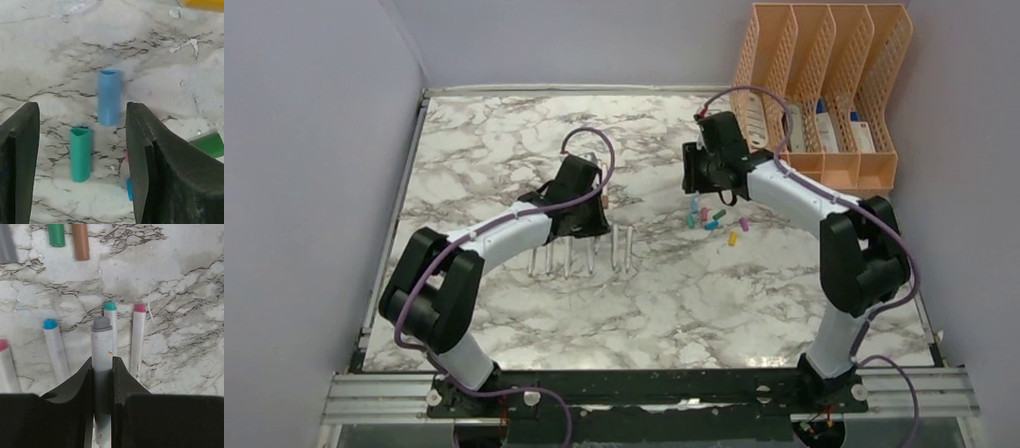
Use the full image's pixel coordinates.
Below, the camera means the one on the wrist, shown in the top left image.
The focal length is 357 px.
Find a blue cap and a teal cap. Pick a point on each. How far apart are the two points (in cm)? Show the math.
Blue cap: pixel (108, 97), depth ≈ 19.7 cm
Teal cap: pixel (80, 154), depth ≈ 20.6 cm
Difference in the image plane ≈ 3.7 cm
Depth difference = 20.6 − 19.7 = 0.9 cm
Straight-line distance = √(difference in the image plane² + depth difference²) = √(3.7² + 0.9²) = 3.8 cm
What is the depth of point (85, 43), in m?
0.201
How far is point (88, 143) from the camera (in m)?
0.206
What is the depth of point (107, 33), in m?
0.199
